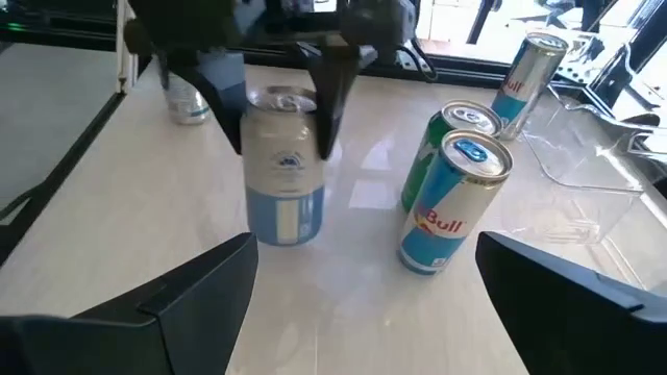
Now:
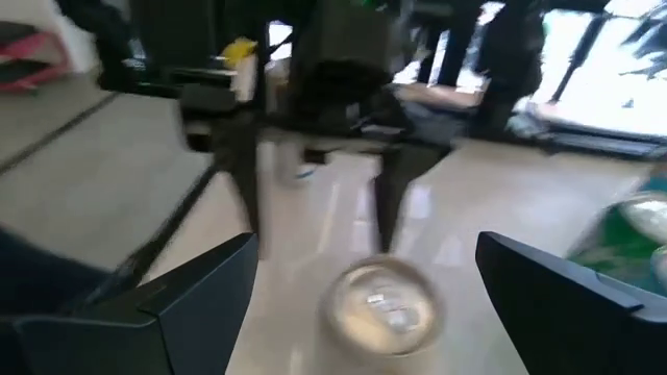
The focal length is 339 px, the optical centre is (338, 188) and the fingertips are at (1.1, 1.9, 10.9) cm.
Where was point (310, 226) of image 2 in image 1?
[211, 164]
